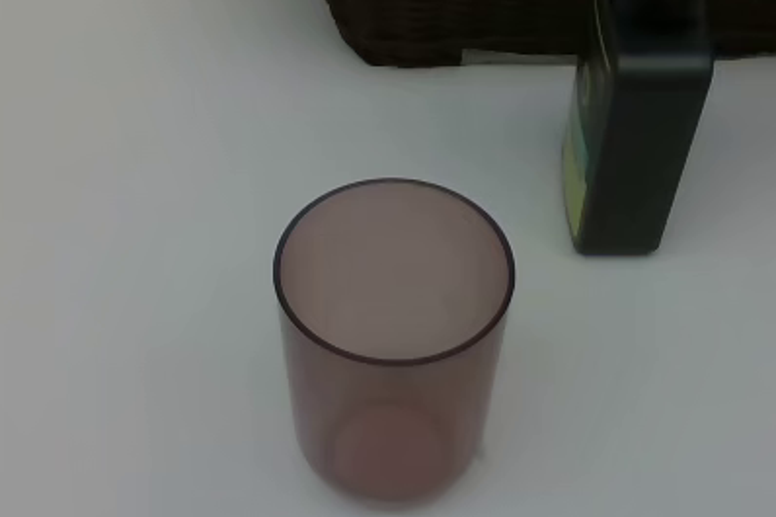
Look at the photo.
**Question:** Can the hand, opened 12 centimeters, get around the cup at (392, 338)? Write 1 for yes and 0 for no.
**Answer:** 1

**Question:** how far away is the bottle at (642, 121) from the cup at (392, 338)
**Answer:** 11.3 centimeters.

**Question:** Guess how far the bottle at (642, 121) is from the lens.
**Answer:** 40.6 centimeters.

